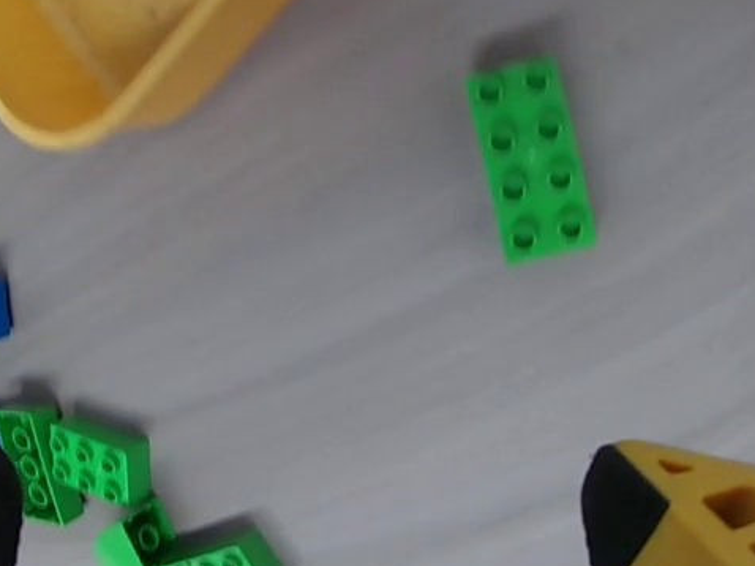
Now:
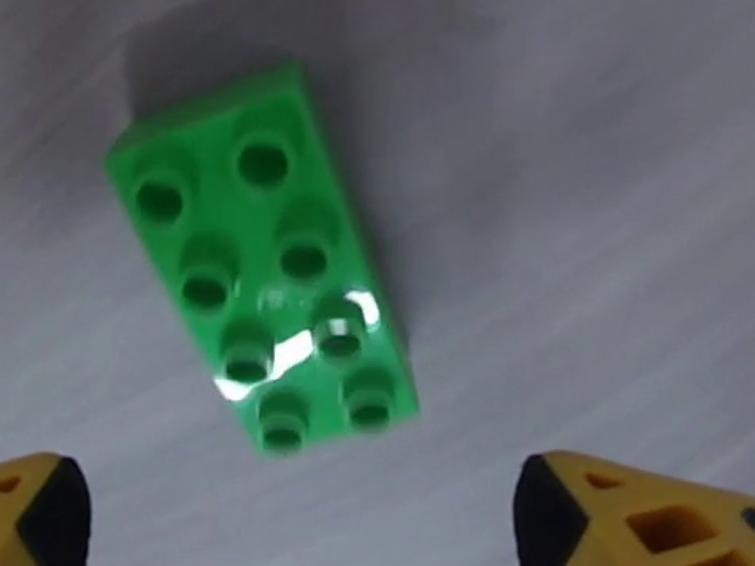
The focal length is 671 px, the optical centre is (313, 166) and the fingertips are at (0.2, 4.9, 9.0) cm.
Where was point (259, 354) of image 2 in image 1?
[520, 182]
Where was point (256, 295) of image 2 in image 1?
[523, 150]
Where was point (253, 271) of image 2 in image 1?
[524, 136]
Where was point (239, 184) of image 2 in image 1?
[525, 89]
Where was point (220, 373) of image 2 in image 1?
[499, 194]
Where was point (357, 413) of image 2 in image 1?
[564, 228]
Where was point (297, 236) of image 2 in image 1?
[547, 118]
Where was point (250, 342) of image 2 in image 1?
[517, 175]
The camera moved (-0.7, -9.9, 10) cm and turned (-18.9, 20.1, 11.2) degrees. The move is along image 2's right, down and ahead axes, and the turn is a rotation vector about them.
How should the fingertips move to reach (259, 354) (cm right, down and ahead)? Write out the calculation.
Same point in image 1: (520, 182)
Lens distortion: small
Corrected for the turn = (520, 182) rotated by (18.9, -20.1, -11.2) degrees = (259, -61)
Shift in y = -61 - 354 = -415 px
Pixels from centre = -61 - 166 = -227 px
Depth = (focal length * move down - pixels from centre * move ahead) / shift = (671 * (-9.9) - (-227) * 10) / (-415) = (-6642.9 - (-2270)) / (-415) = -4372.9 / (-415) = 10.5 cm
Right of the camera = (x - centre x) * depth / focal length = (259 - 313) * 10.5 / 671 = -0.8 cm
Down from the camera = (y - centre y) * depth / focal length = (354 - 166) * 10.5 / 671 = 2.9 cm
Offset = (right, down, depth) - fingertips = (-0.8, 2.9, 10.5) - (0.2, 4.9, 9.0) = (-1.0, -2.0, 1.5) cm
Between the fingers? no
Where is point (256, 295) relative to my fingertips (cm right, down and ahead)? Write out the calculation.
Same point in image 1: (523, 150)
Lens distortion: small
Corrected for the turn = (523, 150) rotated by (18.9, -20.1, -11.2) degrees = (257, -96)
Shift in y = -96 - 295 = -391 px
Pixels from centre = -96 - 166 = -262 px
Depth = (focal length * move down - pixels from centre * move ahead) / shift = (671 * (-9.9) - (-262) * 10) / (-391) = (-6642.9 - (-2620)) / (-391) = -4022.9 / (-391) = 10.3 cm
Right of the camera = (x - centre x) * depth / focal length = (256 - 313) * 10.3 / 671 = -0.9 cm
Down from the camera = (y - centre y) * depth / focal length = (295 - 166) * 10.3 / 671 = 2.0 cm
Offset = (right, down, depth) - fingertips = (-0.9, 2.0, 10.3) - (0.2, 4.9, 9.0) = (-1.1, -2.9, 1.3) cm
Between the fingers? no
